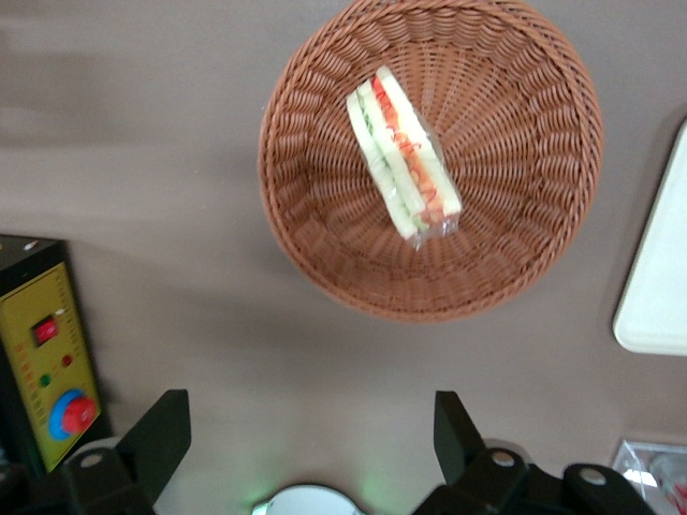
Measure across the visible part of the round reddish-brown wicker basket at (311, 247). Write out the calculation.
Real size ≈ 28.7 cm
Edges: (259, 160), (600, 160)
Apparent size = 600 - 259 = 341 px
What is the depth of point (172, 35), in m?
0.38
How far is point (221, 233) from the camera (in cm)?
46.2
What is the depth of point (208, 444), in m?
0.60
